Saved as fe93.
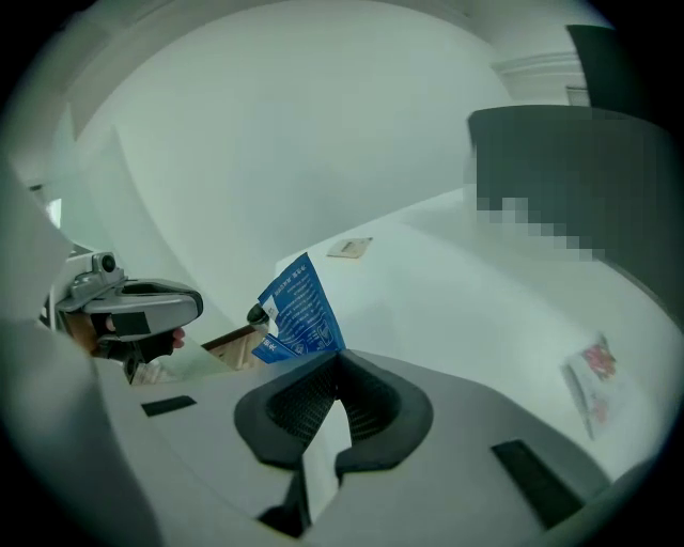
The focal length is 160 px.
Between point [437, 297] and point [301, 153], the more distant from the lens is point [301, 153].
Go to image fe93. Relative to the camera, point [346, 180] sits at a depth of 1027 mm.
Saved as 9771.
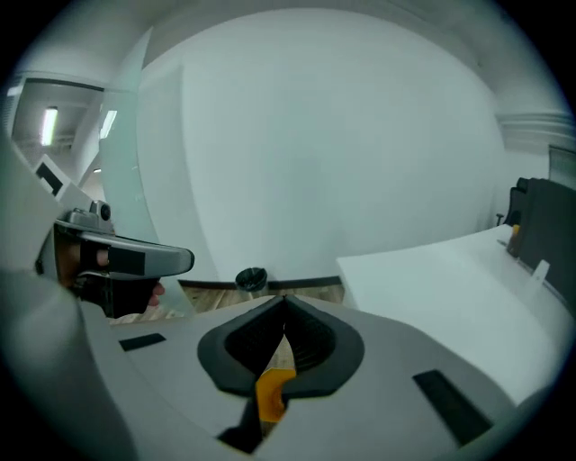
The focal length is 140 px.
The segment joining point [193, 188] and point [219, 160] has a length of 303 mm.
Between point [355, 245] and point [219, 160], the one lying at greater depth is point [355, 245].
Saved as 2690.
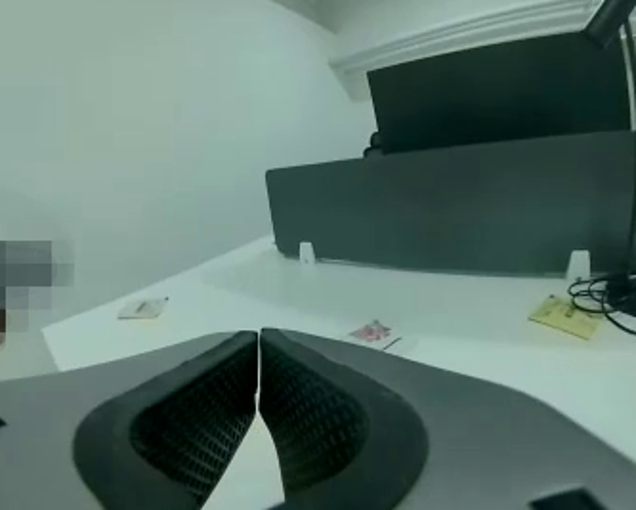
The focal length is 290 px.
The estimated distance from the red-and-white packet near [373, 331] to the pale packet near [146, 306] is 469 mm.
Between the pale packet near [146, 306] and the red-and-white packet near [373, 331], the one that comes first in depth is the red-and-white packet.
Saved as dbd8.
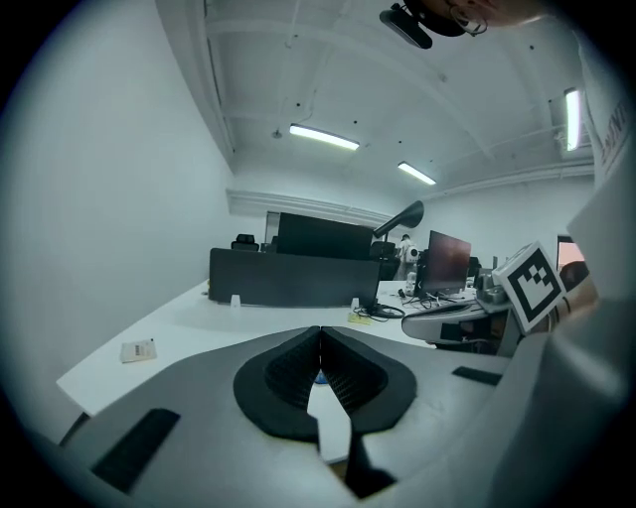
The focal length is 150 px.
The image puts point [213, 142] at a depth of 1698 mm.
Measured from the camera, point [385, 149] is 2819 mm away.
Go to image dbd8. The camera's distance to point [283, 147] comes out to 3055 mm.
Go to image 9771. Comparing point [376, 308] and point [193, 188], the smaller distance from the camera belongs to point [376, 308].
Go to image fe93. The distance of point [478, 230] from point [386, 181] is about 1006 mm.
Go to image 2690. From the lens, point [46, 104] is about 760 mm away.
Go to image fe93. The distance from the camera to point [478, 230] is 281 mm.
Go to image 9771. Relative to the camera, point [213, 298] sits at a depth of 1109 mm.
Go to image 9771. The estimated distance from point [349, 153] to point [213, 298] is 1632 mm.
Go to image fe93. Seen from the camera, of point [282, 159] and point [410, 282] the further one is point [282, 159].
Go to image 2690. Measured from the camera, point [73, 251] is 976 mm away.
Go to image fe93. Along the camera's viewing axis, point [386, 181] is 1100 mm out.
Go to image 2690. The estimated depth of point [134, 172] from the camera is 1178 mm.
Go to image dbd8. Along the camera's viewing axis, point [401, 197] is 4113 mm out.
